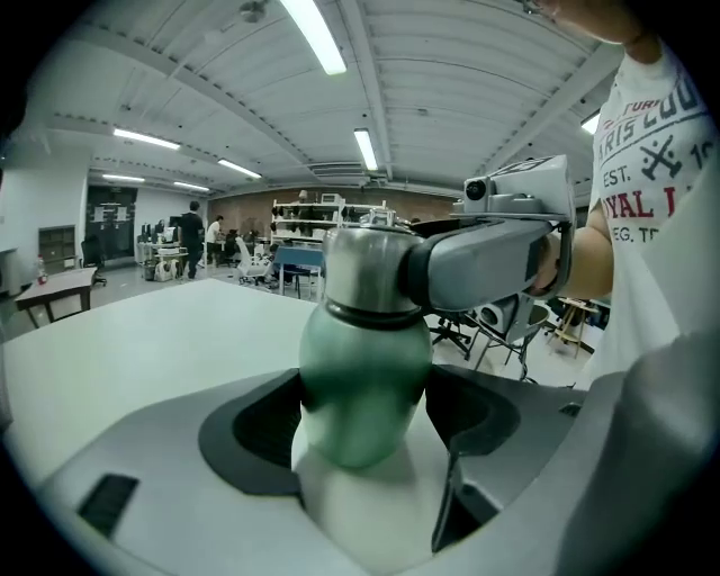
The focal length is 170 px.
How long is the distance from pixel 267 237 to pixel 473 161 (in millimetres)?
5321

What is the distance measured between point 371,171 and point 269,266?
3140 mm

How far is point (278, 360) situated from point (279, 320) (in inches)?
4.10

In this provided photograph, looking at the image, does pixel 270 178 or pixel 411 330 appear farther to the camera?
pixel 270 178

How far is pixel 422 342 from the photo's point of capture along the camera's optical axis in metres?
0.087

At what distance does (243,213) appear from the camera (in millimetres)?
4416

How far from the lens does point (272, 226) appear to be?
4.222m

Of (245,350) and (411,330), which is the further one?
(245,350)

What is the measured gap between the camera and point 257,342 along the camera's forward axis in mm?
208

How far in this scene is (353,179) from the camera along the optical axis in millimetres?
3822

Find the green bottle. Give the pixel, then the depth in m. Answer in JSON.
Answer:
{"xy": [363, 383], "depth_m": 0.080}

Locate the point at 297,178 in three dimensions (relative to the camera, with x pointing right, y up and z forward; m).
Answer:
(-1.838, 3.090, 4.210)

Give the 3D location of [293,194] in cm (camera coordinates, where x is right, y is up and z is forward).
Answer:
(-193.2, 259.3, 423.9)

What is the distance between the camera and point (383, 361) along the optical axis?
7.8 centimetres

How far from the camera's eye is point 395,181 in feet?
12.675

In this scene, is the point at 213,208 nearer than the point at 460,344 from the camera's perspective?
No

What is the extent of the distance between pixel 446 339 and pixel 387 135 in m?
3.002

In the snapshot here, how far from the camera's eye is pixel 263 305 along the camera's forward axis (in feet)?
1.046
